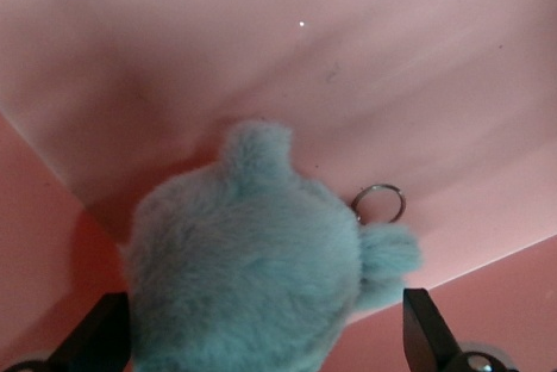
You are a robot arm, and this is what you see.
Q: Please give the horizontal and the vertical move that line up the jaws with the plush toy.
1) 0.3 centimetres to the left; 2.3 centimetres up
2) 0.3 centimetres to the left; 2.3 centimetres down
A: 1)
